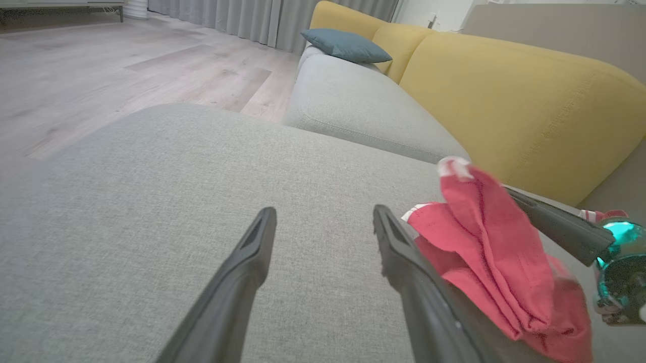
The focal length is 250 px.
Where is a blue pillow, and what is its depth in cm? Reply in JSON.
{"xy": [345, 45], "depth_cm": 154.7}
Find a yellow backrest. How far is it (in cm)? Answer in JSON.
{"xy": [504, 101], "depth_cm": 71.7}
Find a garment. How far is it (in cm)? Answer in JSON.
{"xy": [484, 251], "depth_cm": 19.2}
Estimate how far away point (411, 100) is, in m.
1.06
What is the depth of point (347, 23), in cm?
245.1
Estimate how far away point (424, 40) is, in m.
1.40
